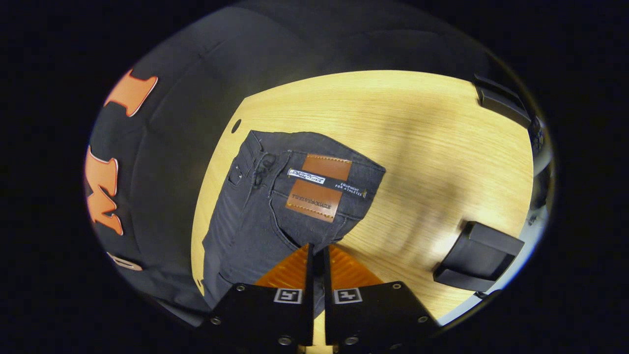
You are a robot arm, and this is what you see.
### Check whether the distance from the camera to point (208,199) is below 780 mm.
Yep

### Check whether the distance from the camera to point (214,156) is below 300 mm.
Nope

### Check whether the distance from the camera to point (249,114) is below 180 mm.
Nope

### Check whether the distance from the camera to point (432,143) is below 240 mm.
Yep

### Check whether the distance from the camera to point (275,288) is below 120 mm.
Yep

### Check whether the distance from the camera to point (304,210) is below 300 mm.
Yep

